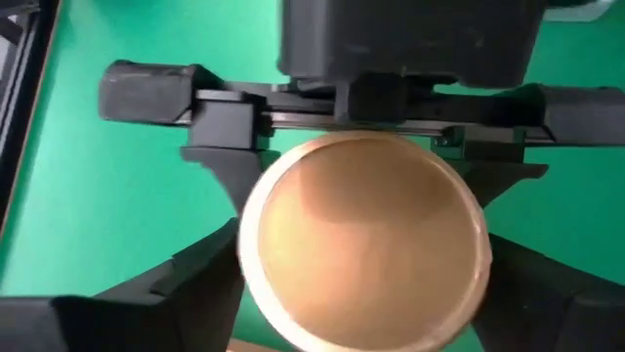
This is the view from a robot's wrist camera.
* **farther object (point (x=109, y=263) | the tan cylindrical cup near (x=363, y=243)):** Point (x=109, y=263).
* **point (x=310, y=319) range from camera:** 0.072 metres.
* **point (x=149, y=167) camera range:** 0.351 metres.
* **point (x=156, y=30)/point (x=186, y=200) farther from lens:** Point (x=156, y=30).
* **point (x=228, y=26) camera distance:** 0.395 metres.
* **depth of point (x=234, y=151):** 0.106 metres.
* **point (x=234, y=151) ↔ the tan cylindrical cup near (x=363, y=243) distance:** 0.054 metres.
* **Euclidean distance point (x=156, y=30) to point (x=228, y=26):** 0.102 metres.
